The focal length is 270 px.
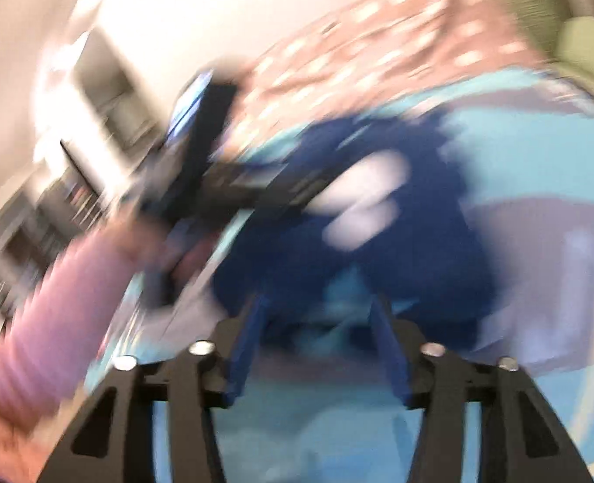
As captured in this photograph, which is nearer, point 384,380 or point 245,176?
point 384,380

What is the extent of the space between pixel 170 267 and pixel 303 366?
0.134 metres

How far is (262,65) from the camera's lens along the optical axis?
1181 mm

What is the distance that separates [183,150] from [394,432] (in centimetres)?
21.6

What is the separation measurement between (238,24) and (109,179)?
2.714 meters

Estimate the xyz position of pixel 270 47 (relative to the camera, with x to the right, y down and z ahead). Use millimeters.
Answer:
(-164, -1047, 1179)

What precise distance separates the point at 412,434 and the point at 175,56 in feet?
6.847

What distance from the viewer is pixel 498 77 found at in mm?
458

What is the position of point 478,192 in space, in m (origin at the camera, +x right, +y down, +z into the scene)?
(0.179, -0.047, 0.218)

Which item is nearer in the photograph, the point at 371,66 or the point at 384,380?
the point at 384,380

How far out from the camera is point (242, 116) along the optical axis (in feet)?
4.181

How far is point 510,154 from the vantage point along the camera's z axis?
231 mm

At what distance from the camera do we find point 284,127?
0.941 m

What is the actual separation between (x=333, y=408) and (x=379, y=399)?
0.031m

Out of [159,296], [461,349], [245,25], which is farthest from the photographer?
[245,25]

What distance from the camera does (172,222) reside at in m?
0.173

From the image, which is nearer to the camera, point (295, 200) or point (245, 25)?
point (295, 200)

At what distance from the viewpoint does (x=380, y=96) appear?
745 mm

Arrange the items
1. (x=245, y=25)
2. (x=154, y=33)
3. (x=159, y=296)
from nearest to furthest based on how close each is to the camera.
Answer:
1. (x=159, y=296)
2. (x=245, y=25)
3. (x=154, y=33)

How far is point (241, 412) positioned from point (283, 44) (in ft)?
4.764

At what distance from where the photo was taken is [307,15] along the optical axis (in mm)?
998

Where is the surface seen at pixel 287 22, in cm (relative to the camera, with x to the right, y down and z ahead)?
(-7.3, -113.1, 105.5)

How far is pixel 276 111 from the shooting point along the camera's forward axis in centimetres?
109.5
